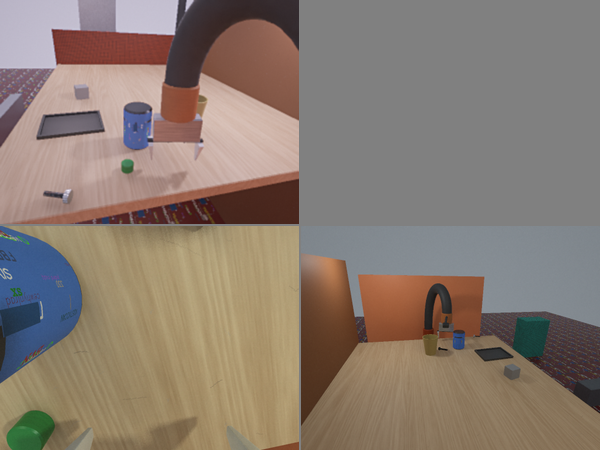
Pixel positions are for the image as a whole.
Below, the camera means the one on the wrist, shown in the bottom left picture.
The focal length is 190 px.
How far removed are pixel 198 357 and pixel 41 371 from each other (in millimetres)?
125

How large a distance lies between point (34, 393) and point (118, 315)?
0.098 metres

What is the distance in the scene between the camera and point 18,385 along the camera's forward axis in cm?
15.5

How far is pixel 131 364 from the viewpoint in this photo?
150mm

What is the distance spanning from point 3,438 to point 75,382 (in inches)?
3.64

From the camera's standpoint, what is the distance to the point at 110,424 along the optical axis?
6.59 inches

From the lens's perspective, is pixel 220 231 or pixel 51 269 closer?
pixel 51 269

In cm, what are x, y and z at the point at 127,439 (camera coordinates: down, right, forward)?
(9.2, -2.0, 17.3)

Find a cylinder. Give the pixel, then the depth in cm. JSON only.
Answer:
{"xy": [30, 431], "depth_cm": 14.4}

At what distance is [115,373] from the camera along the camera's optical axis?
0.152 metres

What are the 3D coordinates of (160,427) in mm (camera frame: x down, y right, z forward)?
(79, 9, 168)

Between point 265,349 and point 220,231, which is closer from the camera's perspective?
point 220,231

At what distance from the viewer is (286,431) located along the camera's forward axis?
0.170 meters

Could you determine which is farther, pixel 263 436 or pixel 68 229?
pixel 263 436

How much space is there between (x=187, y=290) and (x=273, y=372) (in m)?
0.096

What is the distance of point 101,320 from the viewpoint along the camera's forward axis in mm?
139

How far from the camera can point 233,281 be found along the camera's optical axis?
0.131 metres

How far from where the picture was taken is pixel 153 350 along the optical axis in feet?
0.481
